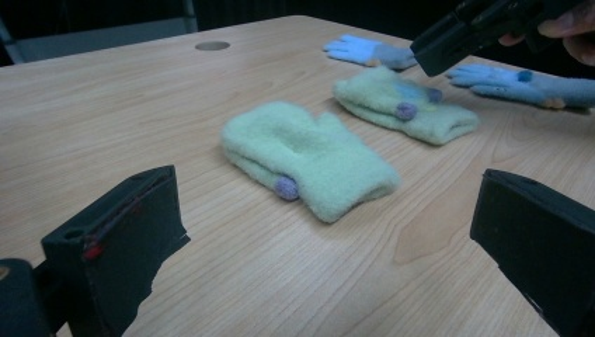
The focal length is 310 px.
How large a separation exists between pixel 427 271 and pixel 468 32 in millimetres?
174

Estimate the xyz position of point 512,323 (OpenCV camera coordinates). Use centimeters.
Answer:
(9.2, 6.6, 12.8)

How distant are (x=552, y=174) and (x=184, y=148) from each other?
0.27 metres

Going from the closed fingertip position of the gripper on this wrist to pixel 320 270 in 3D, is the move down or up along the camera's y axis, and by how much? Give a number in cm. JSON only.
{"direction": "down", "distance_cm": 4.2}

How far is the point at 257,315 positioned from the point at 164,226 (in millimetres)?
69

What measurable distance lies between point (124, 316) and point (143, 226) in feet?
0.07

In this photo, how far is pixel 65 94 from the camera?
0.31 meters

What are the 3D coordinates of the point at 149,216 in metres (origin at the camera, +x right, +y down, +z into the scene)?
(-0.037, 0.012, 0.076)

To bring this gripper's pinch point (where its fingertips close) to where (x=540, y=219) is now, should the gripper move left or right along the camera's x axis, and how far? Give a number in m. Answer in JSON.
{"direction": "right", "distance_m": 0.045}

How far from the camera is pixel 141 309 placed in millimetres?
131

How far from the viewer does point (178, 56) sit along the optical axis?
0.40 metres

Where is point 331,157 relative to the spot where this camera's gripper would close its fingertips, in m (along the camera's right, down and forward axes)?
(0.012, -0.014, 0.078)

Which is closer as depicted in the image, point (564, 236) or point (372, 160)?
point (564, 236)

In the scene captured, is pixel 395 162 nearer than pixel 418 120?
Yes

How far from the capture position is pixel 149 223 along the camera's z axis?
7.6 centimetres

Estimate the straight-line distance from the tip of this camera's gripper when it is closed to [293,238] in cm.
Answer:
6.0

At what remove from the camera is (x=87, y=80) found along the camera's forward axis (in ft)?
1.10

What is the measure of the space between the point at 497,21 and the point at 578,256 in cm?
19.9

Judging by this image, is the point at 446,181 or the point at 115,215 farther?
the point at 446,181

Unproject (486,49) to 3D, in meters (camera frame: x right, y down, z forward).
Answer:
(0.285, -0.180, 0.457)

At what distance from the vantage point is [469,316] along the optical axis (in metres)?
0.13

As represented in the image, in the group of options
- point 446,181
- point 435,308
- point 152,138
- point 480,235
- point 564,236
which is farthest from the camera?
point 152,138

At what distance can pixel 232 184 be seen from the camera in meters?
0.20

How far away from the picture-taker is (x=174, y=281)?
0.14 m

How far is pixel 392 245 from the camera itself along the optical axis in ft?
0.53

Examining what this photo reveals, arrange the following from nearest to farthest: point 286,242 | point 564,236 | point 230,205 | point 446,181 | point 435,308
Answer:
point 564,236 → point 435,308 → point 286,242 → point 230,205 → point 446,181

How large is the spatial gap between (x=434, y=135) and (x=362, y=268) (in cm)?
13.3
